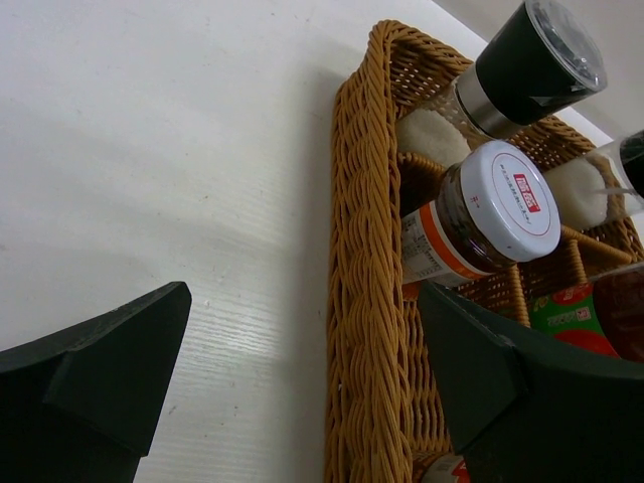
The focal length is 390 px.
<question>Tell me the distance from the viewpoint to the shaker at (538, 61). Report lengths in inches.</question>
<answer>roughly 7 in</answer>
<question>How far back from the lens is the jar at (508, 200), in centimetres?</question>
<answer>roughly 18 cm</answer>
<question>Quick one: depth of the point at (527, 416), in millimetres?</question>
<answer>roughly 72 mm</answer>
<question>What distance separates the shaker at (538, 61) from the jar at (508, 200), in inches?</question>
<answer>roughly 3 in</answer>
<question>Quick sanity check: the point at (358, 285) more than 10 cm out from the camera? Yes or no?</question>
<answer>yes</answer>
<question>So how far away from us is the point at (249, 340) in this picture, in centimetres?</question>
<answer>roughly 20 cm</answer>
